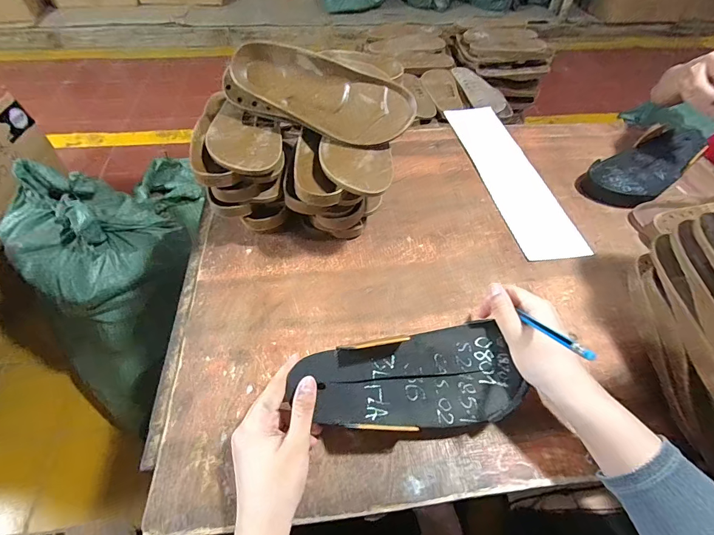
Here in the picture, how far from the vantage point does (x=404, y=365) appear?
36.6cm

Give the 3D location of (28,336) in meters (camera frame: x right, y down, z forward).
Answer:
(-0.943, 0.199, 1.057)

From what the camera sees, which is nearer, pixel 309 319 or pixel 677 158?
pixel 309 319

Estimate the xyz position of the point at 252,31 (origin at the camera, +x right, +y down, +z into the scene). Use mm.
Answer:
(-629, -1416, 2211)

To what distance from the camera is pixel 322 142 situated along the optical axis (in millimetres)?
475

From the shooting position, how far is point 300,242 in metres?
0.531

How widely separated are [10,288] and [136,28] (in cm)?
196.1

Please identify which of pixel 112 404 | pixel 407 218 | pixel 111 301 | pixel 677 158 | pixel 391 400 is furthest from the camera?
pixel 112 404

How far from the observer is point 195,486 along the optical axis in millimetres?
346

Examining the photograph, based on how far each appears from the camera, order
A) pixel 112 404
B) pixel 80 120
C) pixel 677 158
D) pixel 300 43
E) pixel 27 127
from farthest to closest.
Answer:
pixel 300 43, pixel 80 120, pixel 27 127, pixel 112 404, pixel 677 158

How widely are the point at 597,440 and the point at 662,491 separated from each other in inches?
1.99

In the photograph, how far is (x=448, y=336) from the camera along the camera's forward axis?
375 millimetres

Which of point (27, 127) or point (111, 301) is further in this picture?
point (27, 127)

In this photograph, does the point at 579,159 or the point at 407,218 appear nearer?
the point at 407,218

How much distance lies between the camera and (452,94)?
3.310 ft

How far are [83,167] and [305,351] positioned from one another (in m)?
1.727

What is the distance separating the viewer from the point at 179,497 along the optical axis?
0.341 m

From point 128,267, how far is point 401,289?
0.586 meters

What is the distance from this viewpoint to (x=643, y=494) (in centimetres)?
29.8

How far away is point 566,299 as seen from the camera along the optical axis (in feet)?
1.588

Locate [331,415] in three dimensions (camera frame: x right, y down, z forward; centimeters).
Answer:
(-2.5, 14.1, 35.0)

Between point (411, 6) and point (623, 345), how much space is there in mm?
2668

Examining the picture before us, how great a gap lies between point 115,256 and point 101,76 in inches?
71.04
